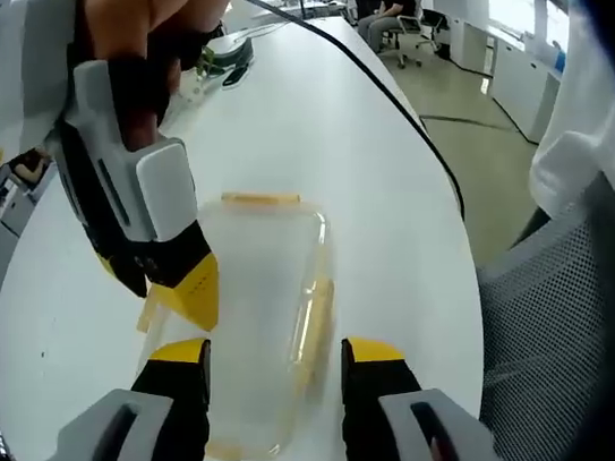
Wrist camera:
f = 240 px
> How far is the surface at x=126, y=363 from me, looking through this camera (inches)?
About 7.2 inches.
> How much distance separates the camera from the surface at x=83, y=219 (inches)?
About 3.6 inches.
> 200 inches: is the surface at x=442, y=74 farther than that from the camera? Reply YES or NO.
NO.
